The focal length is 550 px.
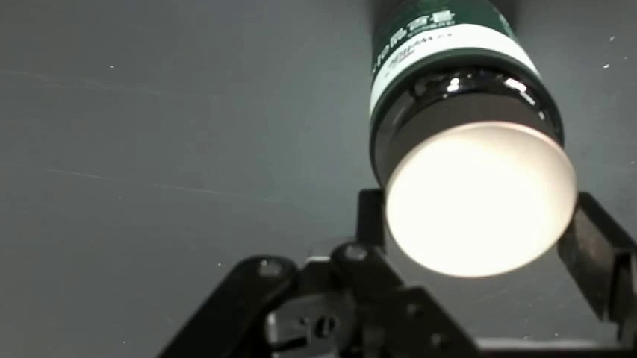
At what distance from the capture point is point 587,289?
0.144 metres

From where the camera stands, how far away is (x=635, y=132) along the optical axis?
0.254 meters

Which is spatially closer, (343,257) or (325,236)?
(343,257)

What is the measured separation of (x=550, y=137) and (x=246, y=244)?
0.754ft

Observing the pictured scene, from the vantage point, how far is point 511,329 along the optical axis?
13.28 inches

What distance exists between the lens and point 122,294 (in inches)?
15.01

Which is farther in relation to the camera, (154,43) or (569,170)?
(154,43)

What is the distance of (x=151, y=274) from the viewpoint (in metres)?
0.366

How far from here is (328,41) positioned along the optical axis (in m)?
0.260

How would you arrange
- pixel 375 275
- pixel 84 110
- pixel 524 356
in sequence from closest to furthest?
pixel 524 356
pixel 375 275
pixel 84 110

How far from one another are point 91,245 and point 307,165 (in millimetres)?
155

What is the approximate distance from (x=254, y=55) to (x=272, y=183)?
0.074 m

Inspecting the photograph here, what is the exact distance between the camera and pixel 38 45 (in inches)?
11.43

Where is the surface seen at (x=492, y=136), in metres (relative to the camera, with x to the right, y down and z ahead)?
(0.045, -0.011, 0.138)

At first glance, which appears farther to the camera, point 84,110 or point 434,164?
point 84,110

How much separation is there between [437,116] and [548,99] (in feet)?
0.134

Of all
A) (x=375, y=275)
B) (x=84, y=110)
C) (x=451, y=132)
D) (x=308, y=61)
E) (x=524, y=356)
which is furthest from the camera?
(x=84, y=110)

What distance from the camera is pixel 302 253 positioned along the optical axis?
0.335 m

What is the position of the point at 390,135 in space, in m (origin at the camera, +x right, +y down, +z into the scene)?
(0.022, -0.013, 0.165)

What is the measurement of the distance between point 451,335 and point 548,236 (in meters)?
0.077

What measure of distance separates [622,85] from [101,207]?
0.294 meters

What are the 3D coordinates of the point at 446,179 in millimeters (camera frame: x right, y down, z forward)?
(35, 0, 145)

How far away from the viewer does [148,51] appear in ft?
0.920
